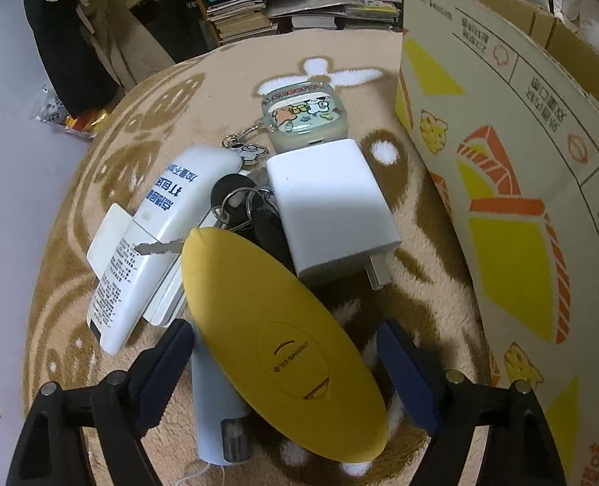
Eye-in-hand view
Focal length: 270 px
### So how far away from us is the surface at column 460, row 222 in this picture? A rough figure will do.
12 cm

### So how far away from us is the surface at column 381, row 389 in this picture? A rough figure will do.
11 cm

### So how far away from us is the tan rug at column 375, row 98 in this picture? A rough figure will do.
18 cm

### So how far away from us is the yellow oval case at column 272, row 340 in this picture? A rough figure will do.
11 cm

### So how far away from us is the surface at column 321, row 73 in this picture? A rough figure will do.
21 cm

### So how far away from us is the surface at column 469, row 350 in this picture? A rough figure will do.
11 cm

